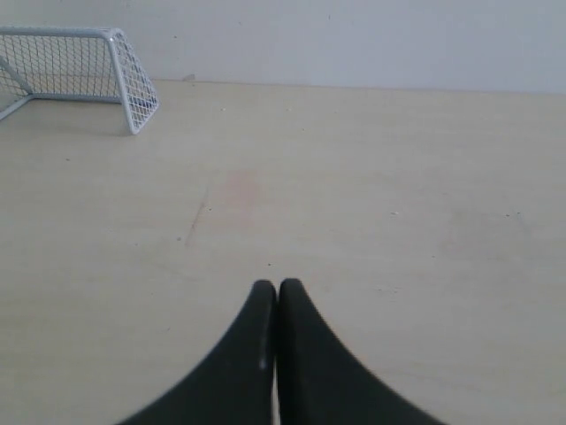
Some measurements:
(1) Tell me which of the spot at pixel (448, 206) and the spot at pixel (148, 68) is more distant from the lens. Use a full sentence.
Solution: Of the two, the spot at pixel (448, 206) and the spot at pixel (148, 68), the farther is the spot at pixel (148, 68).
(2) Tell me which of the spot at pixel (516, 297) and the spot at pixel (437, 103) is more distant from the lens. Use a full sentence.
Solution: Of the two, the spot at pixel (516, 297) and the spot at pixel (437, 103), the farther is the spot at pixel (437, 103).
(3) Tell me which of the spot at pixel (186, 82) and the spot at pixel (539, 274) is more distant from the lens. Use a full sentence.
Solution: Of the two, the spot at pixel (186, 82) and the spot at pixel (539, 274), the farther is the spot at pixel (186, 82).
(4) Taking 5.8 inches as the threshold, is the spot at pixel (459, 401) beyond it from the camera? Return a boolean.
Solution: true
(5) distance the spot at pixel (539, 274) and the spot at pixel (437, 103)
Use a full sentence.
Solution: As the crow flies, the spot at pixel (539, 274) to the spot at pixel (437, 103) is 13 inches.
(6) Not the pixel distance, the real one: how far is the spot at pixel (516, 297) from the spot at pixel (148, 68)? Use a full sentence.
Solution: In the real scene, the spot at pixel (516, 297) and the spot at pixel (148, 68) are separated by 23 inches, point to point.
